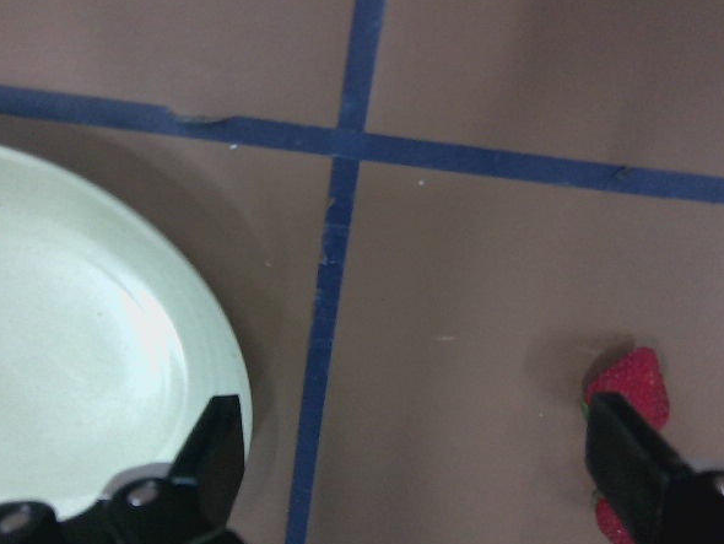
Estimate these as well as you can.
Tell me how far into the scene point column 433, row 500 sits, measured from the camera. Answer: It's 0.265 m away.
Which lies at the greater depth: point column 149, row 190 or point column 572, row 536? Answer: The more distant is point column 572, row 536.
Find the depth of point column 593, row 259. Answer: 0.218 m or so.
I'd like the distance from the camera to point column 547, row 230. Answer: Depth: 0.213 m.
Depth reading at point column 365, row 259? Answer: It's about 0.217 m away.
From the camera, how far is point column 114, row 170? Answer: It's roughly 0.202 m from the lens.
